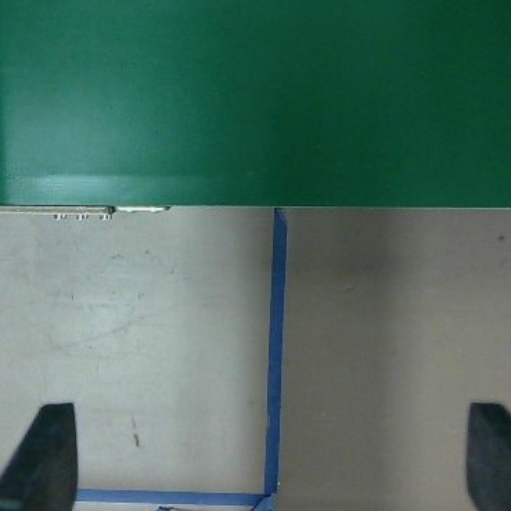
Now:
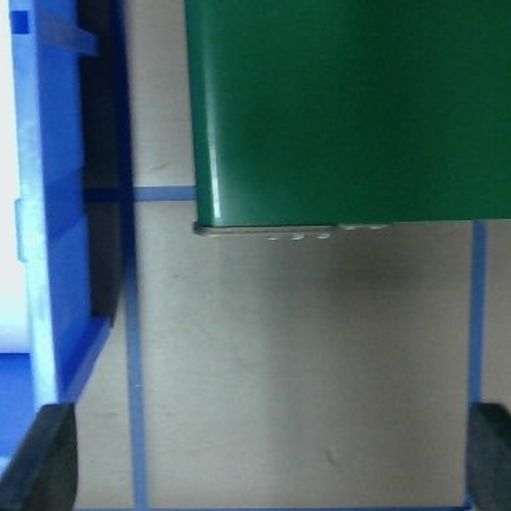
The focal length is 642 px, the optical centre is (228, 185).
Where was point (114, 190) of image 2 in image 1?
out of view
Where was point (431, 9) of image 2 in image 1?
[202, 13]
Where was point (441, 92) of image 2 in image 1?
[211, 89]
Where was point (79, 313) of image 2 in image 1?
out of view
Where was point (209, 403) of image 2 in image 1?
[23, 382]
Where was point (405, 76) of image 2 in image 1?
[179, 73]
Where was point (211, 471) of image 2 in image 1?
hidden
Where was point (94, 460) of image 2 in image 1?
out of view
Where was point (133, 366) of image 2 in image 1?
out of view
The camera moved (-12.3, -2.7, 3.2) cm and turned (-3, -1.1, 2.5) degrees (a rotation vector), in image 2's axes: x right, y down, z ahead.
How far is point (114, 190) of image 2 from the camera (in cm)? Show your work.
Match in image 1: out of view, so can't triangulate
Estimated depth ≈ 43.0 cm
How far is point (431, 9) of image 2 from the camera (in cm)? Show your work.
Match in image 1: (202, 13)
Lens distortion: small
Corrected for the turn = (202, 13) rotated by (3, 1.1, -2.5) degrees = (206, -22)
Parallax in x = 206 - 431 = -225 px
Pixels from centre = 206 - 228 = -22 px
Depth = (focal length * move right - pixels from centre * move ahead) / parallax = (642 * (-12.3) - (-22) * 3.2) / (-225) = (-7896.6 - (-70.4)) / (-225) = -7826.2 / (-225) = 34.8 cm
